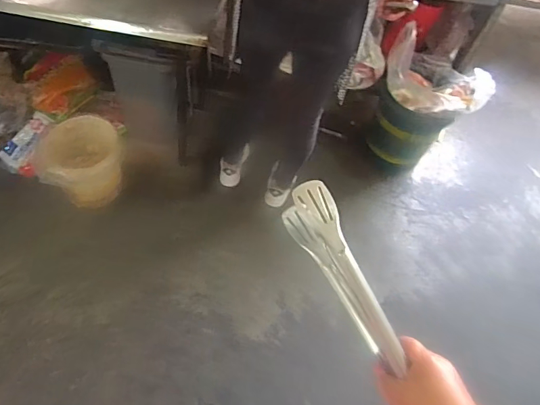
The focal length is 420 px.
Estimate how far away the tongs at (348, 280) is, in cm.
51.2
